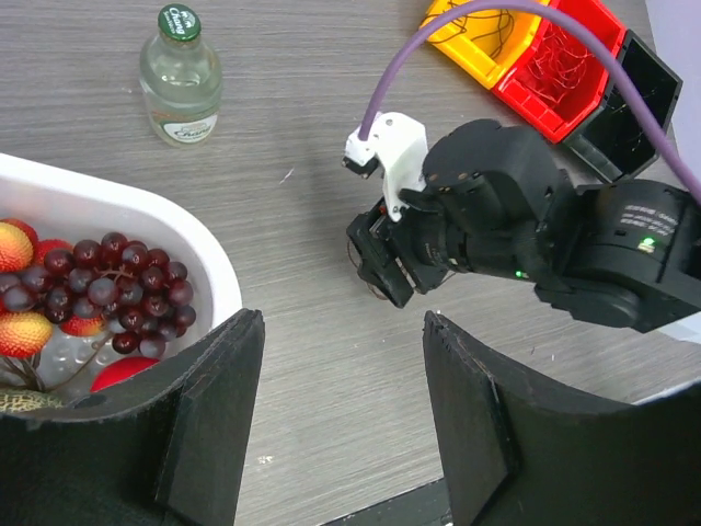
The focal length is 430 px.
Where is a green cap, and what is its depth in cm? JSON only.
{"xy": [179, 22], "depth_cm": 28.6}
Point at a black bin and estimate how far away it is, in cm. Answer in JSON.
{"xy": [609, 141], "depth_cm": 62.7}
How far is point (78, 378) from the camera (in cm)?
38.1
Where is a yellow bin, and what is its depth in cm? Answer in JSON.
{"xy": [493, 37], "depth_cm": 59.3}
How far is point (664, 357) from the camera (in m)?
0.65
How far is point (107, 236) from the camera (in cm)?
34.9
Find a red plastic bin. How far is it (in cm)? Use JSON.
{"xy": [553, 103], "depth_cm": 58.8}
